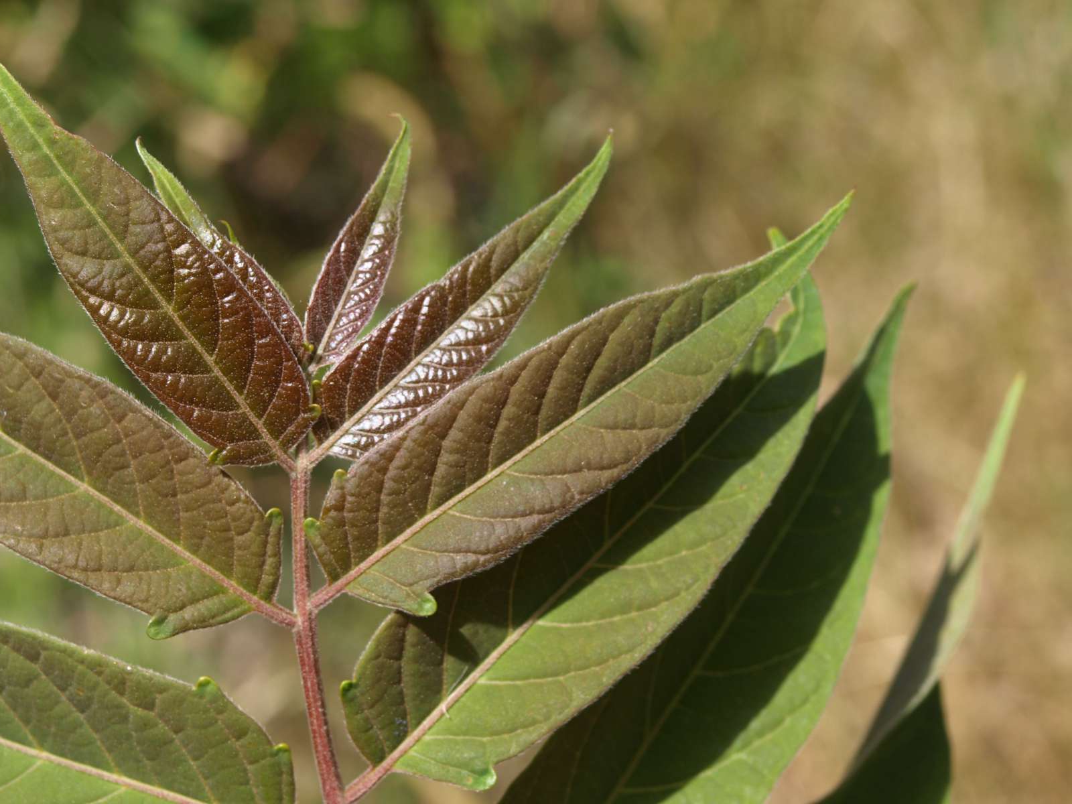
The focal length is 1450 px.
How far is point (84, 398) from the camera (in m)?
0.137
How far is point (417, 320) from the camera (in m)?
0.143
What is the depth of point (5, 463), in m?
0.137
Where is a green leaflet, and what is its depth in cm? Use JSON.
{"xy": [543, 431], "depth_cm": 13.8}
